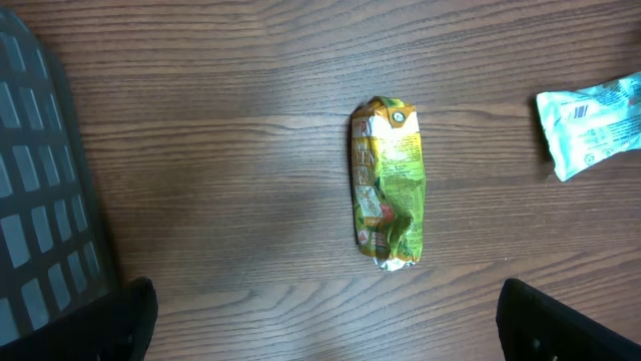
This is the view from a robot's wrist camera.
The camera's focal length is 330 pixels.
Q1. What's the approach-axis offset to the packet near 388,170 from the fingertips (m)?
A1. 0.165 metres along the approach axis.

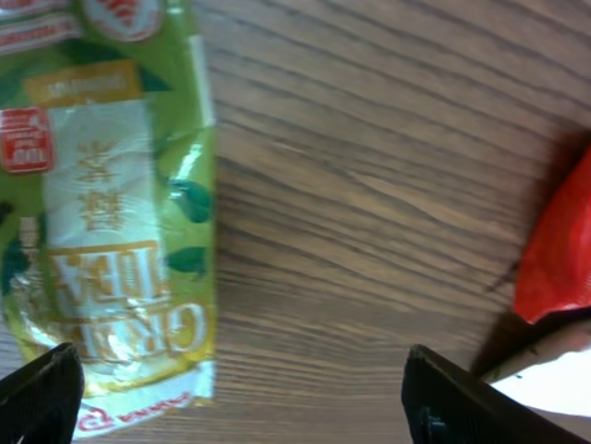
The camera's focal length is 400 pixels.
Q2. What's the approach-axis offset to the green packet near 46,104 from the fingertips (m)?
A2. 0.015 metres along the approach axis.

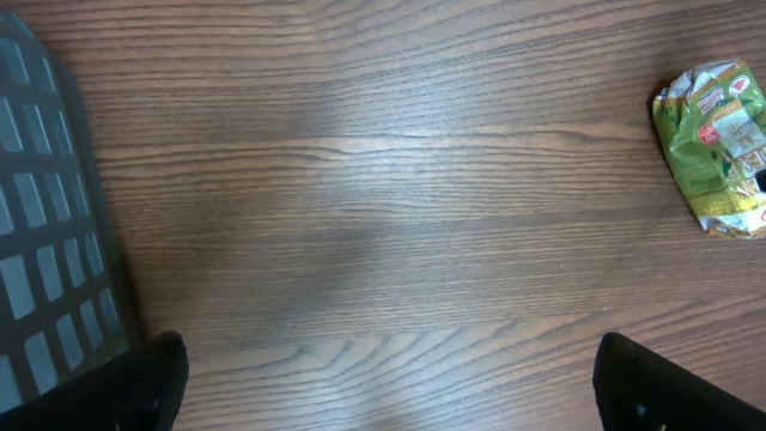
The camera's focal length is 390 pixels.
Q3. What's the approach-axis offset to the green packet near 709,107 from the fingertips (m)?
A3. 0.224 metres along the approach axis.

